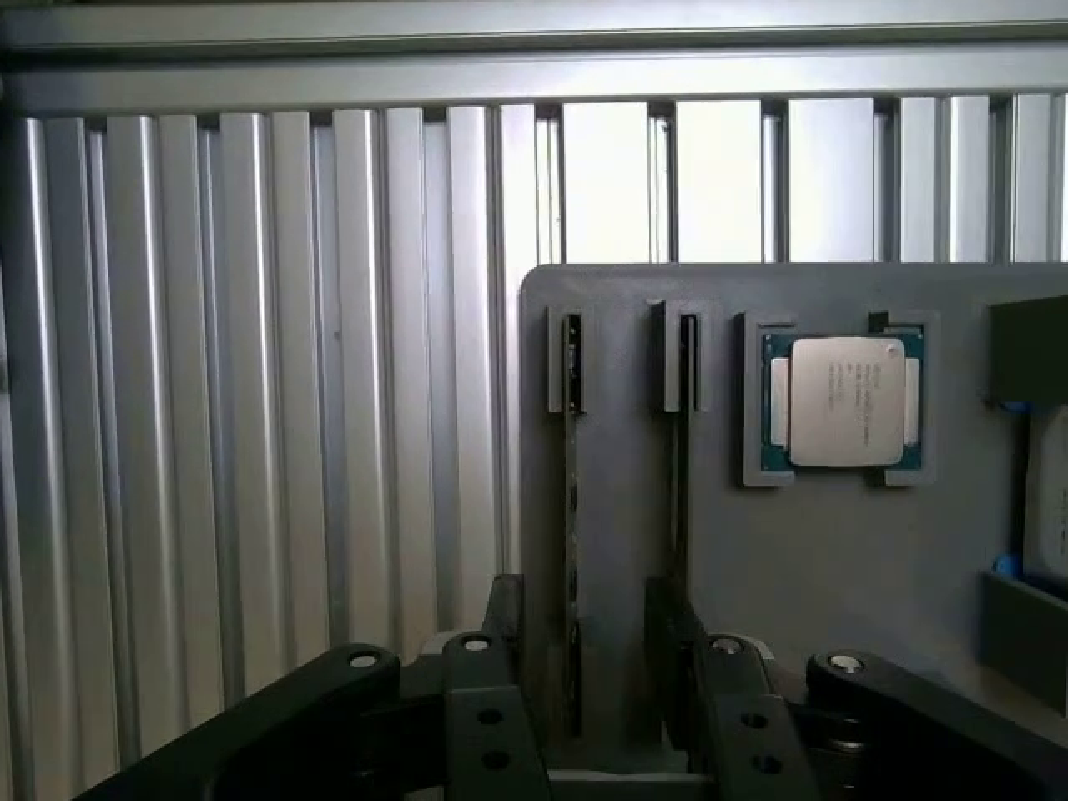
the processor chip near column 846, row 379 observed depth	211 mm.
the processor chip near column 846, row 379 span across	38 mm.
